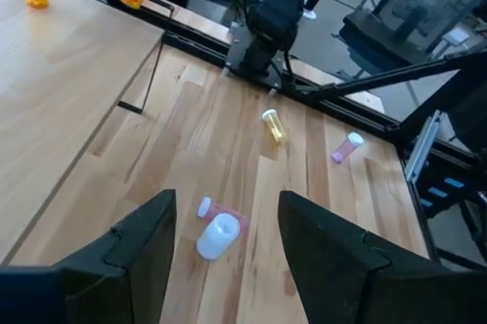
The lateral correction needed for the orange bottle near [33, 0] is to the left.
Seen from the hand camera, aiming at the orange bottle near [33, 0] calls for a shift up.
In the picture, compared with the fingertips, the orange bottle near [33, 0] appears higher.
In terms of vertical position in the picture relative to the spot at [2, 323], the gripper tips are further up.
